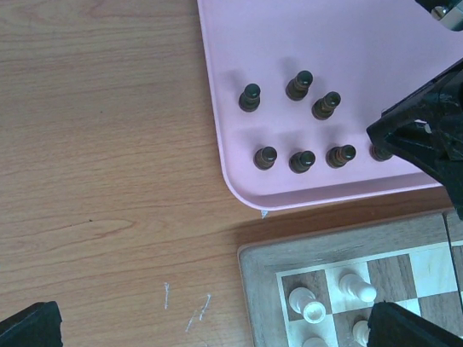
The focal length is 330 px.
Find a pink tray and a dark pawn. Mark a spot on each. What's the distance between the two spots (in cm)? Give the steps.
Pink tray: pixel (372, 49), depth ≈ 25.3 cm
Dark pawn: pixel (298, 86), depth ≈ 23.2 cm
Gap across the image ≈ 7.2 cm
Depth gap = 25.3 − 23.2 = 2.1 cm
Straight-line distance = √(gap across the image² + depth gap²) = √(7.2² + 2.1²) = 7.5 cm
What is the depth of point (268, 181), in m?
0.25
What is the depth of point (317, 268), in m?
0.22
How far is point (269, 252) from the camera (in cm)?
22.5
